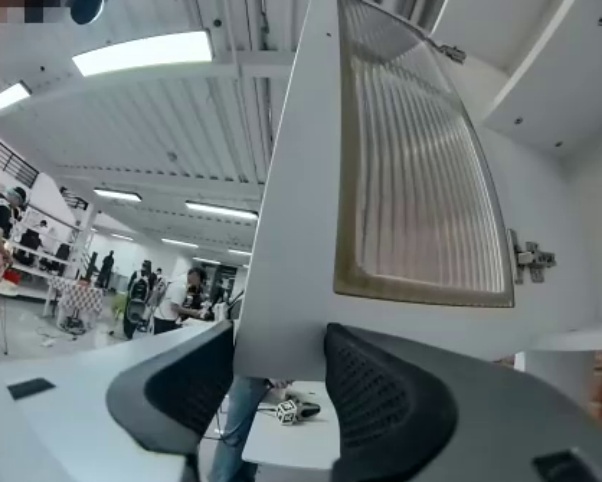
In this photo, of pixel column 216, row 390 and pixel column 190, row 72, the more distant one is pixel column 190, row 72.
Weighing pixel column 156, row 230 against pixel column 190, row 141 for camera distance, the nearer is pixel column 190, row 141.
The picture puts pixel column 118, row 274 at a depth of 367 cm.
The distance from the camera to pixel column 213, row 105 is 171 cm.
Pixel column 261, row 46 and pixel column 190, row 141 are 147 cm apart.
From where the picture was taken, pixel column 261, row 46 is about 119 cm away.
